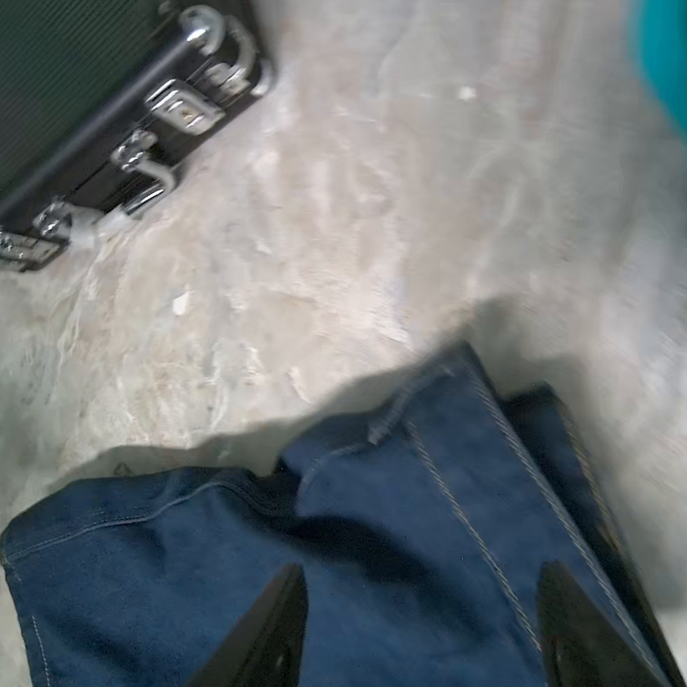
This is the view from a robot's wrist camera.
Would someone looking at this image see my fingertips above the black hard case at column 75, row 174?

no

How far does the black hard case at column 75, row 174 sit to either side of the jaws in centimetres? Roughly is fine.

24 centimetres to the left

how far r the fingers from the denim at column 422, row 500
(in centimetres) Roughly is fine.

11 centimetres

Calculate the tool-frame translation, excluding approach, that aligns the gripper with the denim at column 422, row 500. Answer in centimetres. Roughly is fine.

1 centimetre to the right, 7 centimetres down

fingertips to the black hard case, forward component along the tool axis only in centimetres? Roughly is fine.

26 centimetres

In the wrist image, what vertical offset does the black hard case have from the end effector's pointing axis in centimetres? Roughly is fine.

6 centimetres up

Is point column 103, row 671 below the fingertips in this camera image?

yes

